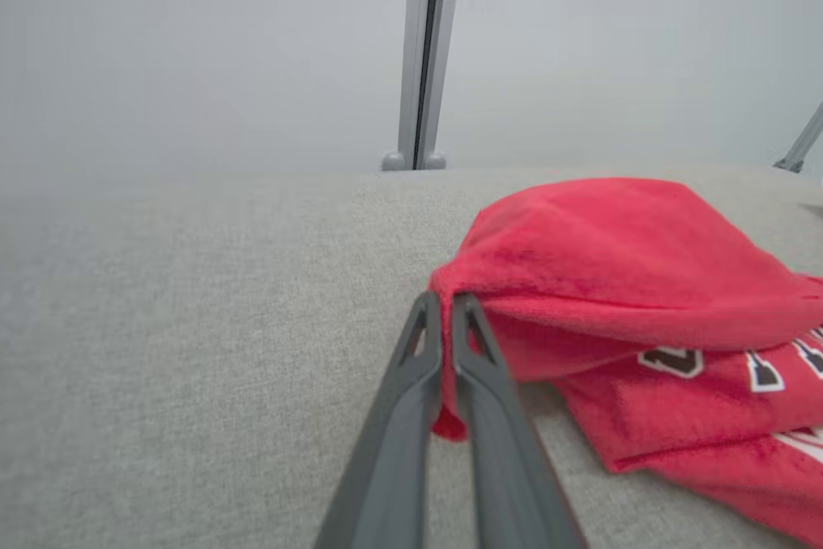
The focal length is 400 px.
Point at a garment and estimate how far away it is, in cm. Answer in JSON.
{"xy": [709, 353], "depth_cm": 14.4}
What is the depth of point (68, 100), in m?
0.47
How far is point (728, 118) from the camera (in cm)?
86.0
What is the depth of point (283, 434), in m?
0.15
